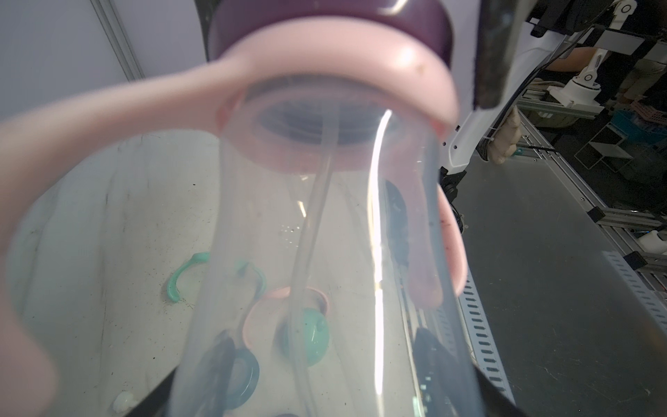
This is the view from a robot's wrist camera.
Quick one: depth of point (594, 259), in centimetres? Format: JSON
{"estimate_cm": 52.1}
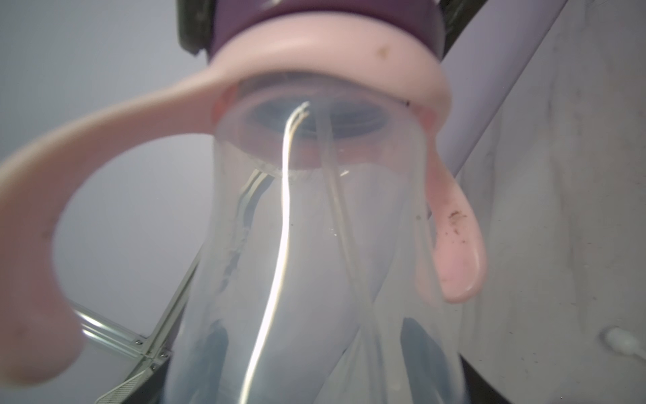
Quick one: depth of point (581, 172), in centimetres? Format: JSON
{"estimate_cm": 29.6}
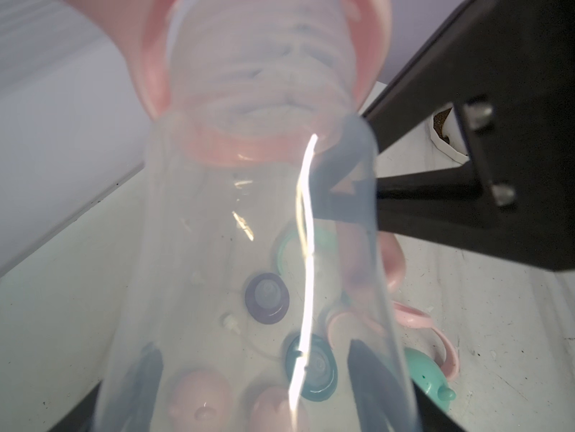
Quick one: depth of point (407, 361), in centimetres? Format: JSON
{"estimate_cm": 27.5}
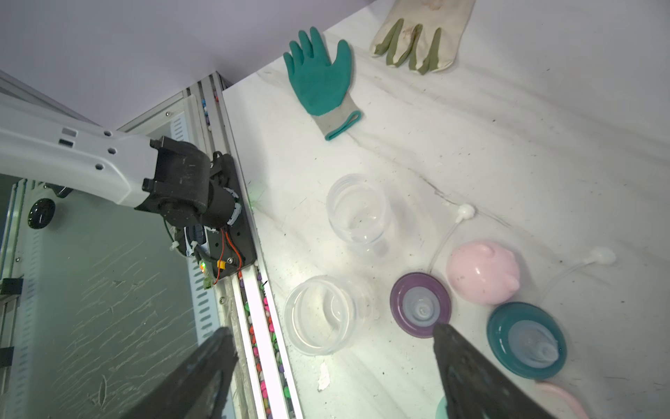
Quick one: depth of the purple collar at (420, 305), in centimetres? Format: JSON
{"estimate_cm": 26.0}
